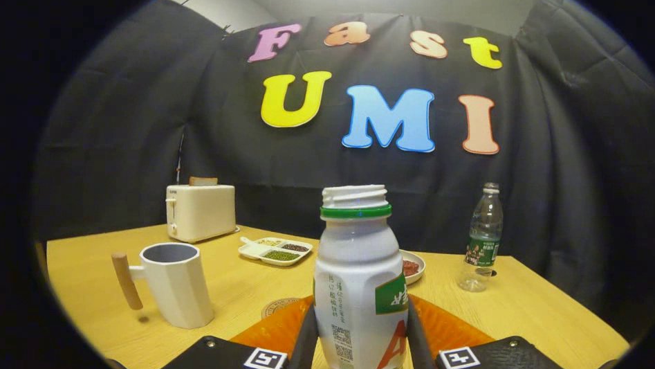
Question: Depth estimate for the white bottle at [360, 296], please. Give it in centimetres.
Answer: 9.0 centimetres

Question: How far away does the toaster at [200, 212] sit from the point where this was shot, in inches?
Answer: 20.6 inches

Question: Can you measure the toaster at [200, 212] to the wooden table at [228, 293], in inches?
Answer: 12.9 inches

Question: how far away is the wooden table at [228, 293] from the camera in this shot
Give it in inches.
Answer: 10.7 inches

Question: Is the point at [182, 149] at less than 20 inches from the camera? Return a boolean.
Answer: false

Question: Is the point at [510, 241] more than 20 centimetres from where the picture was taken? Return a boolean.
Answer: true

